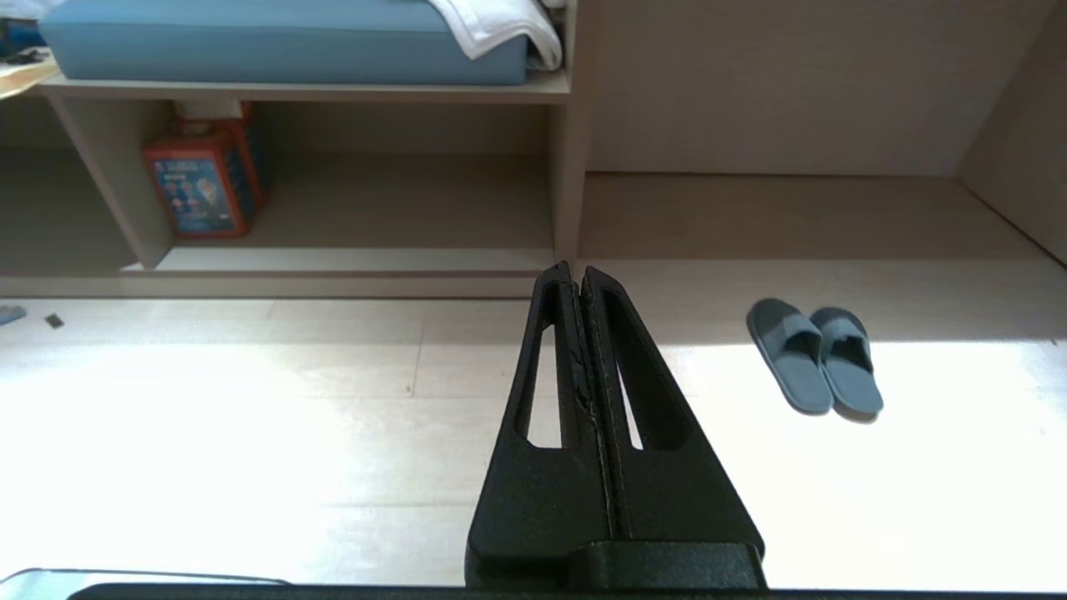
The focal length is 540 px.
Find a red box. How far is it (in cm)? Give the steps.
Pixel: (194, 163)
Edges: (185, 135), (218, 237)
Size in the image = sqrt((218 - 185)**2 + (237 - 135)**2) = 107 px
True size ~ 20.1 cm
Distance = focal length * true size / size in the image = 540 * 20.1 / 107 = 101.4 cm
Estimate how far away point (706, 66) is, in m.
1.328
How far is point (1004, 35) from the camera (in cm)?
130.3
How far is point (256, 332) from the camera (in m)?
1.014
